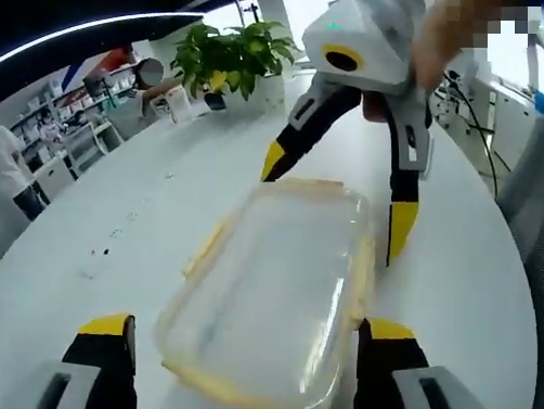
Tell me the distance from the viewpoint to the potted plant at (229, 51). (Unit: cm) 51.4 centimetres
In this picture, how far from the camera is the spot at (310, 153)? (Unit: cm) 41.1 centimetres
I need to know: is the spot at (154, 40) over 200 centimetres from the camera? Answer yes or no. Yes
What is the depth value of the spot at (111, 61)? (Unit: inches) 140.4 inches
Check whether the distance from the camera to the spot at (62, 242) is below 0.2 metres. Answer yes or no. No
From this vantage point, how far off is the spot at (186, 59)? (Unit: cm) 52.1 centimetres
